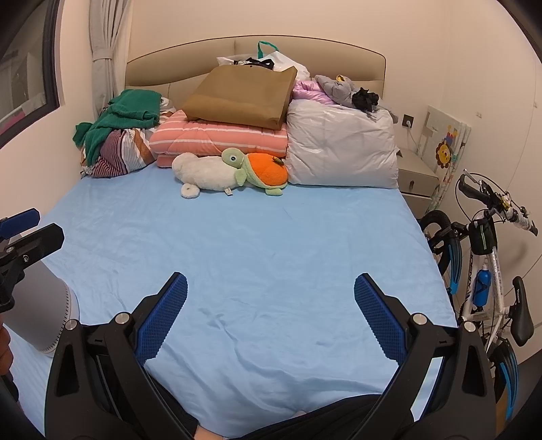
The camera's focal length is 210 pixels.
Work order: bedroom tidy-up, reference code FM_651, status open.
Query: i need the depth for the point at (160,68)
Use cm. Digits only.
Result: 95.4
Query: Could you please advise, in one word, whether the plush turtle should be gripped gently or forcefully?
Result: Gently
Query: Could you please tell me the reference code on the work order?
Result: FM_651
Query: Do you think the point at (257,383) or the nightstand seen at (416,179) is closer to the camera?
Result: point at (257,383)
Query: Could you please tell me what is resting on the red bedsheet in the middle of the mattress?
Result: The bedsheet is light blue, not red.
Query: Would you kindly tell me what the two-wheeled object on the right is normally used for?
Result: Riding from place to place
